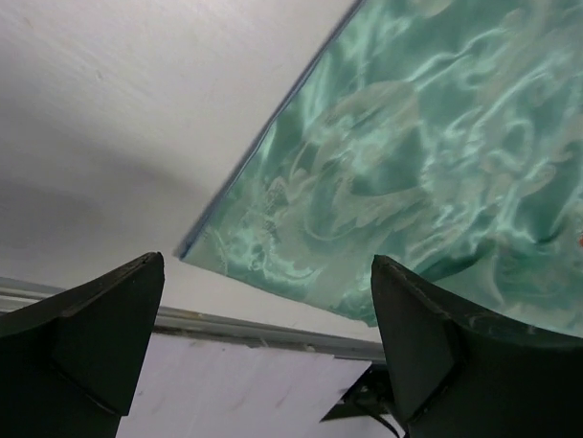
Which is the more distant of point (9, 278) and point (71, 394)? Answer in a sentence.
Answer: The more distant is point (9, 278).
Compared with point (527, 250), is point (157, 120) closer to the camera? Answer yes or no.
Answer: Yes
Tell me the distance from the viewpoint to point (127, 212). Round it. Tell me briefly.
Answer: 23 cm.
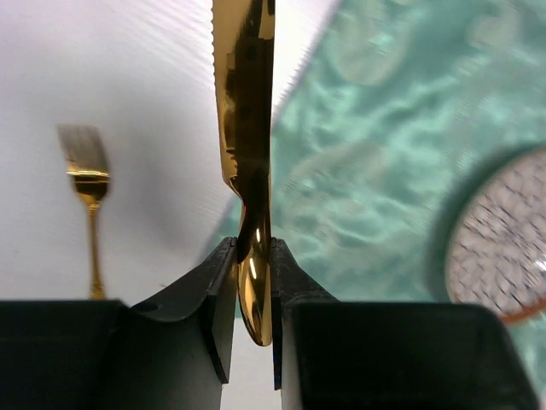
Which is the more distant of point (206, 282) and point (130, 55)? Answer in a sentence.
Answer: The more distant is point (130, 55).
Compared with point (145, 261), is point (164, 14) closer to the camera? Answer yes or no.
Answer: Yes
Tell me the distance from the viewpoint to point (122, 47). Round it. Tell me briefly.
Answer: 22 cm.
